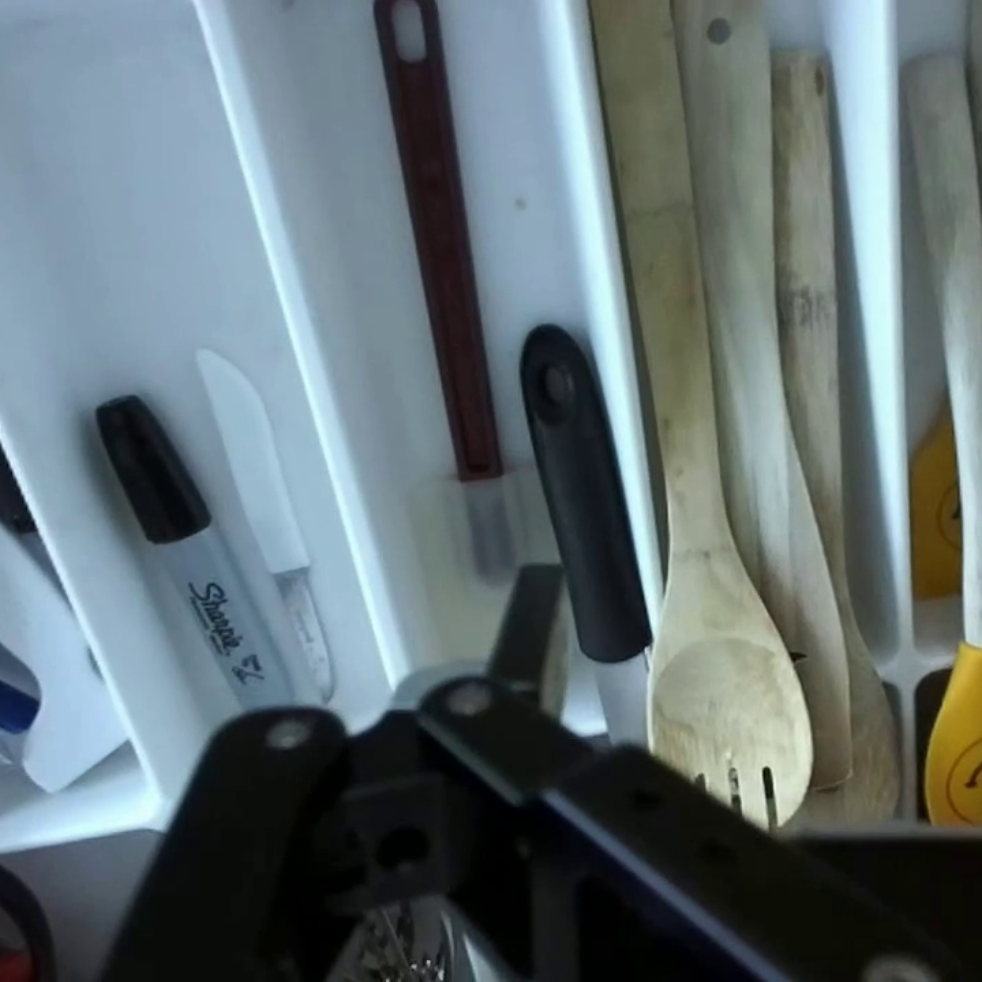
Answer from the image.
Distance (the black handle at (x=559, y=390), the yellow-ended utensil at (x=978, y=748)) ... 21.0 centimeters.
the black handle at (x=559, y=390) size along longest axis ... 12.5 centimeters.
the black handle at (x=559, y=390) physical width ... 2.7 centimeters.
